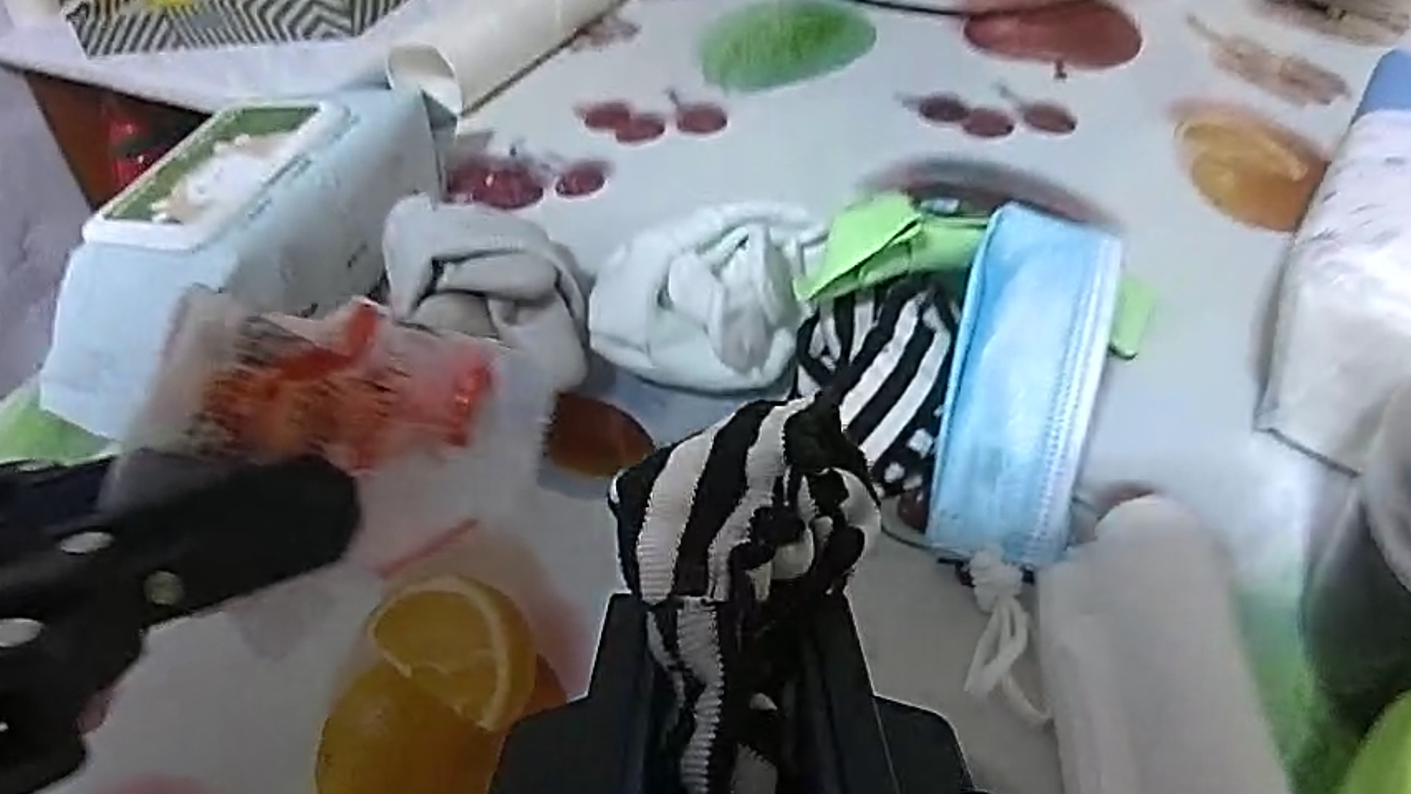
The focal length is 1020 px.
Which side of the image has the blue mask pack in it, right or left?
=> right
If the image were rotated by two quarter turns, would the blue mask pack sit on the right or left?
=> left
